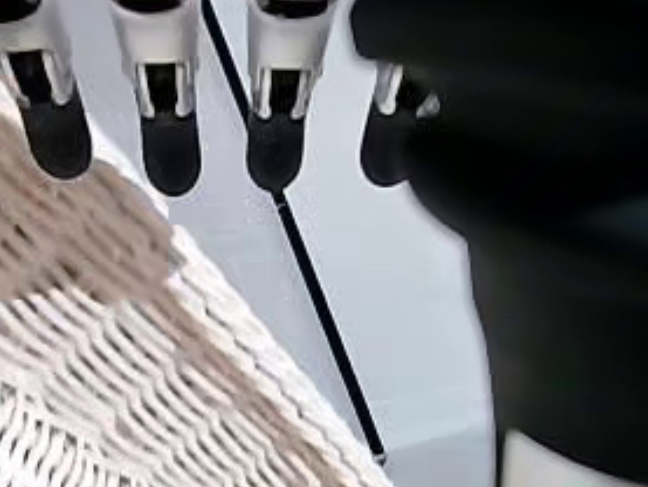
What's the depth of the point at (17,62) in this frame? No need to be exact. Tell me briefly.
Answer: Looks like 12 cm.
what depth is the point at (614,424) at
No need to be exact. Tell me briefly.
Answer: Depth: 6 cm.
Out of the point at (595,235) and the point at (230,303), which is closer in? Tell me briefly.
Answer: Closer: the point at (595,235)
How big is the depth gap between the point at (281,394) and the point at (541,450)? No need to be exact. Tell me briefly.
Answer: by 17 cm
